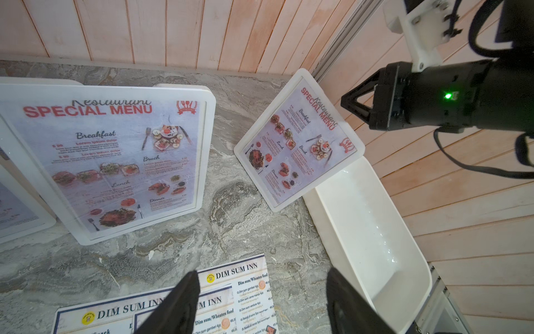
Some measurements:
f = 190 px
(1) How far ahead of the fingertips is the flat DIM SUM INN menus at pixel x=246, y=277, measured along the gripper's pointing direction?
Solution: 15.4 centimetres
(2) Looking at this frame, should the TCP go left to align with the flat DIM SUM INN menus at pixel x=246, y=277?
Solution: yes
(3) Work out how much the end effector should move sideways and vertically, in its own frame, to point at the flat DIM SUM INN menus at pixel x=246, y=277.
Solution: left 2.9 centimetres / down 22.0 centimetres
